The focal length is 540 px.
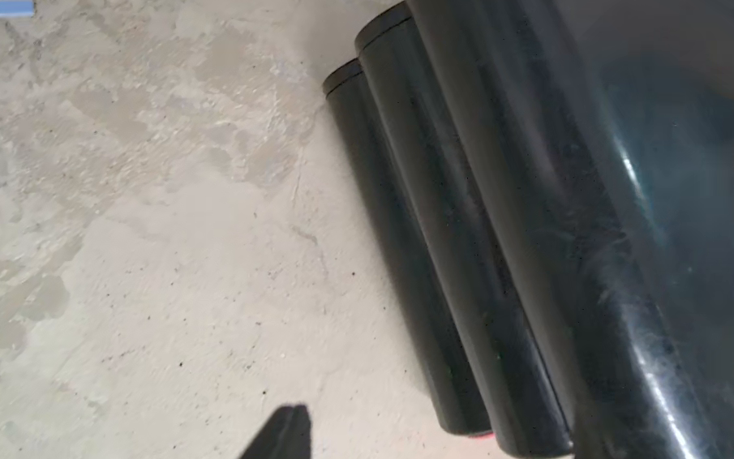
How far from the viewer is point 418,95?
237mm

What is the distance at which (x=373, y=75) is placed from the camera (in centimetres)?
25.8

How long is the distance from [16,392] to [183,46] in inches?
6.73

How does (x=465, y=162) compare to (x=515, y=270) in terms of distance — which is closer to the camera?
(x=515, y=270)

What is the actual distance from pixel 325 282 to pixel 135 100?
5.39 inches

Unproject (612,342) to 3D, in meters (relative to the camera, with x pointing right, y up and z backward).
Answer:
(0.081, -0.034, -0.178)

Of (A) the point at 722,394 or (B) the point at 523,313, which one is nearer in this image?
(A) the point at 722,394

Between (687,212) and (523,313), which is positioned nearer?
(687,212)

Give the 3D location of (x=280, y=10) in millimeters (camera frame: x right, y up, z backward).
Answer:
(-53, 129, -336)

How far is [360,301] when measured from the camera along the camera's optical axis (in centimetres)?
32.9

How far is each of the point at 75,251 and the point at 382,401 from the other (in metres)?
0.17

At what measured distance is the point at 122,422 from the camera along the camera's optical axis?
287 millimetres

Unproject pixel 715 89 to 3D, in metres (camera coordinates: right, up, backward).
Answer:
(0.137, 0.050, -0.191)

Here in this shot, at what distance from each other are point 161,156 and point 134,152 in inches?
0.50

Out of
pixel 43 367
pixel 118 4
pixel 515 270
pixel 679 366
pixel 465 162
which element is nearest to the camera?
pixel 679 366

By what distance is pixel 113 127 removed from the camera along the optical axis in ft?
0.98

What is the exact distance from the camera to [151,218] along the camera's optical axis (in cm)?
30.0

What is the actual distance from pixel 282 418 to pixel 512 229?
0.12 meters

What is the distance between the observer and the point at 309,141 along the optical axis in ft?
1.09

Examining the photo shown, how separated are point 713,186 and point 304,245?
0.21 meters

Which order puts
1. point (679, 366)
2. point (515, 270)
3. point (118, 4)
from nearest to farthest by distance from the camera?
1. point (679, 366)
2. point (515, 270)
3. point (118, 4)

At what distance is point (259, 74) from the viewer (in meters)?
0.33

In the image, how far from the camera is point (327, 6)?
0.35 m
